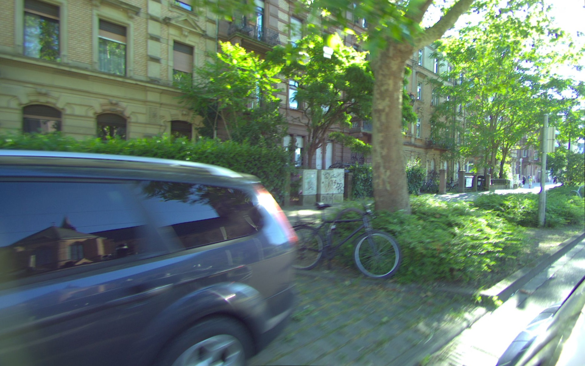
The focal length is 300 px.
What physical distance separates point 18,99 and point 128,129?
3749 millimetres

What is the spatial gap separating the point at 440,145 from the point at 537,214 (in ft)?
84.8

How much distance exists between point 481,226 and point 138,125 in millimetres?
13761

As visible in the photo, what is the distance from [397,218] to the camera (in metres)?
5.15

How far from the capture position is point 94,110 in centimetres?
1267

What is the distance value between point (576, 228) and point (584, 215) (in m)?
2.70

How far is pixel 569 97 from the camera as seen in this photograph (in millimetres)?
26679

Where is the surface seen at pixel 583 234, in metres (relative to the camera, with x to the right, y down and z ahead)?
(7.30, 1.31, 7.47)

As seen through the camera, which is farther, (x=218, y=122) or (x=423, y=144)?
(x=423, y=144)

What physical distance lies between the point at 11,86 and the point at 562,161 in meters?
30.9

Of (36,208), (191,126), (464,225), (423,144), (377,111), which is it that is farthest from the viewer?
(423,144)

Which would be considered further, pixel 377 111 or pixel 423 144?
pixel 423 144

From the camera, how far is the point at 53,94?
11761mm

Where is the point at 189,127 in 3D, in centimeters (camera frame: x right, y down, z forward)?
(-512, -258, 1563)

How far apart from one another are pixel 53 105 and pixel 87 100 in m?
1.17

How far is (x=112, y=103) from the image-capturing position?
13.0m

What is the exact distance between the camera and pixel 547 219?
8.99 m

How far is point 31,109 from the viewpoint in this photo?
1156 centimetres

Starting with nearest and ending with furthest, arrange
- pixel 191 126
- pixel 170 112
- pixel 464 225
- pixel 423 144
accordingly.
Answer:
pixel 464 225 < pixel 170 112 < pixel 191 126 < pixel 423 144

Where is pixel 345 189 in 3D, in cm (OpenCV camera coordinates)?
(271, 47, 1442)

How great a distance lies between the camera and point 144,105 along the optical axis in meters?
13.9

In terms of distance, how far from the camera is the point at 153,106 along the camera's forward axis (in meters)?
14.1

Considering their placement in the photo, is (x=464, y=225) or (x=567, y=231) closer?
(x=464, y=225)
